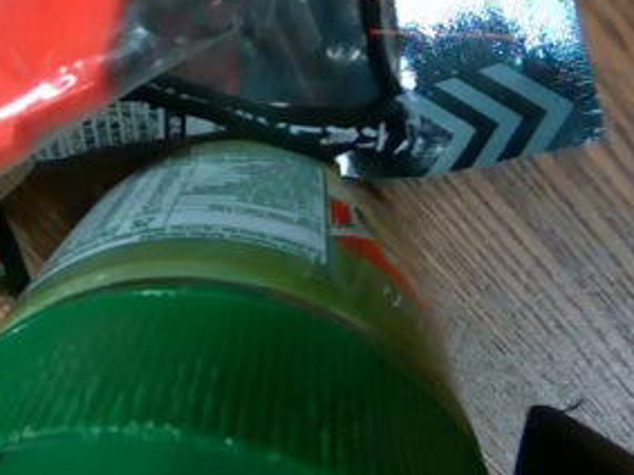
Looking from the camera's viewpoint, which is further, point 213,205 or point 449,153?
point 449,153

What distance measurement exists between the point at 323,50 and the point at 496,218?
0.048 m

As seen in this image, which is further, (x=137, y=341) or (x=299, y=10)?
(x=299, y=10)

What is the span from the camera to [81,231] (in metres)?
0.098

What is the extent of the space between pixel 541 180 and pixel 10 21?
93mm

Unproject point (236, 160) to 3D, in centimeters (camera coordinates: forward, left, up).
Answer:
(10.9, 1.2, 1.2)

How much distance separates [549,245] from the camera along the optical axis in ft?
0.456

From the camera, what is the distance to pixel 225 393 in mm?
62

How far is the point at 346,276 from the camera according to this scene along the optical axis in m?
0.088

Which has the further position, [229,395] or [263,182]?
[263,182]

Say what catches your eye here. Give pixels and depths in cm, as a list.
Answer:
- green lid [175,422]: 5.8 cm

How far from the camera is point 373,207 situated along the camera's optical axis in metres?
0.130

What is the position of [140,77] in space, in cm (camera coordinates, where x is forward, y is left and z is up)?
(9.3, 2.4, 2.1)

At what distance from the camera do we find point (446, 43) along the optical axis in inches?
4.31

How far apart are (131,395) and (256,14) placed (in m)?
0.064

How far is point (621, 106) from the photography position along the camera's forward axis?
129 mm

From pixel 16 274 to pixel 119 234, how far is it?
0.044 m

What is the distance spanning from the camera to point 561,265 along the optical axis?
141 millimetres
